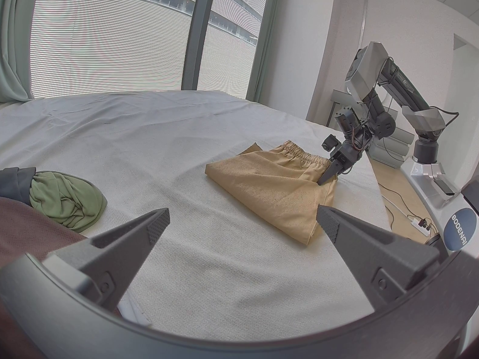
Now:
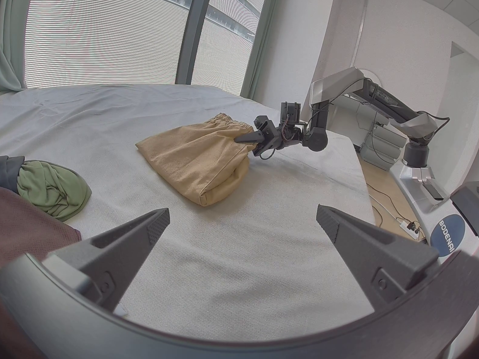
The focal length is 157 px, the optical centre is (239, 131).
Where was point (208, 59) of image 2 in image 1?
[212, 64]
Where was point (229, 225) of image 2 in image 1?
[248, 229]
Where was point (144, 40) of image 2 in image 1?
[149, 48]
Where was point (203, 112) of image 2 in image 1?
[211, 117]
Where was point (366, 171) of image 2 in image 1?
[376, 169]
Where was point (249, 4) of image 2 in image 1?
[250, 7]
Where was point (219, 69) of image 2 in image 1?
[224, 73]
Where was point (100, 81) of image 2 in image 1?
[107, 89]
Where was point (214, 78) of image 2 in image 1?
[220, 82]
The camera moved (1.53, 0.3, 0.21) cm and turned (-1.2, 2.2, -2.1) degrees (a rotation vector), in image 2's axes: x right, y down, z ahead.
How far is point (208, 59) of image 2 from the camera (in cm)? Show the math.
Same point in image 1: (212, 64)
Lens distortion: too large to triangulate
Depth by eye ≈ 153.8 cm
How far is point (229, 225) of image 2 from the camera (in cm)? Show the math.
Same point in image 1: (248, 229)
Lens distortion: too large to triangulate
Depth by eye ≈ 23.1 cm
